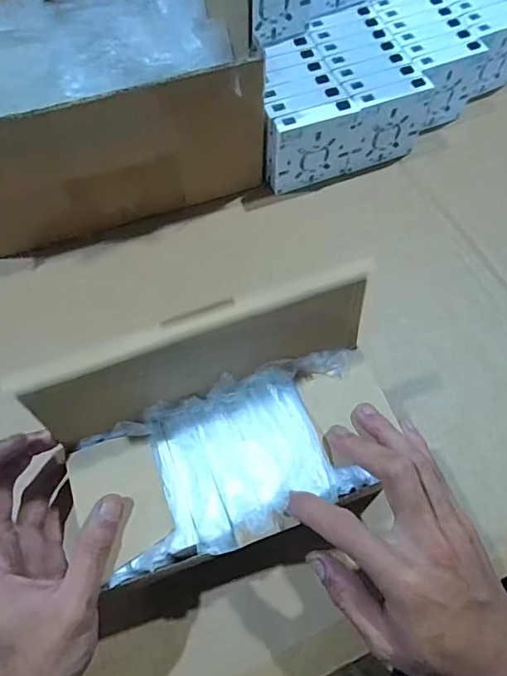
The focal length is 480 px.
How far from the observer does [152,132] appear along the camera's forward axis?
1.405 ft

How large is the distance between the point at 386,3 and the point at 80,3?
34.0 cm

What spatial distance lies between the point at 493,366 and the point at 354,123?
0.900ft

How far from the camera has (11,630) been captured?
25.6 centimetres

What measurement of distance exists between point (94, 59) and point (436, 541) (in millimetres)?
486

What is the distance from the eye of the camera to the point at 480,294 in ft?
1.562

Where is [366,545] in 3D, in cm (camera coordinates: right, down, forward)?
(6.2, 11.3, 26.2)

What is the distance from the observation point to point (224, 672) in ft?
1.111

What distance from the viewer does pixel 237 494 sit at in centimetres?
30.7

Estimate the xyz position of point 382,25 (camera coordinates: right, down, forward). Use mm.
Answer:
(141, -342, 523)

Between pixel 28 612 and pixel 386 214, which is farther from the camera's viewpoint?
pixel 386 214

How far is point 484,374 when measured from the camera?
446 mm

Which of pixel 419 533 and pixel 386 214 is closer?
pixel 419 533

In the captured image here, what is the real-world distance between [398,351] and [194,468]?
0.770 feet

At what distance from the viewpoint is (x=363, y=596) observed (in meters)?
0.276

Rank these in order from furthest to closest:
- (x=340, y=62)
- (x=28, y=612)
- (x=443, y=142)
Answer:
(x=443, y=142), (x=340, y=62), (x=28, y=612)

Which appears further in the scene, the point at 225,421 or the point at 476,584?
the point at 225,421

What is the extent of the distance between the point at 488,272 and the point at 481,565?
1.010 feet

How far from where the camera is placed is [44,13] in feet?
1.712

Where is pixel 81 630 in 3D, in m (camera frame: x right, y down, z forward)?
(-0.094, 0.160, 0.262)

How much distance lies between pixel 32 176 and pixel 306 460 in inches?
14.10

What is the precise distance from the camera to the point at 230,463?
0.314 meters

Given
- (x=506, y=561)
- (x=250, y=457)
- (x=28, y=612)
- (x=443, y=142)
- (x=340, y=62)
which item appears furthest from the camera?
(x=443, y=142)
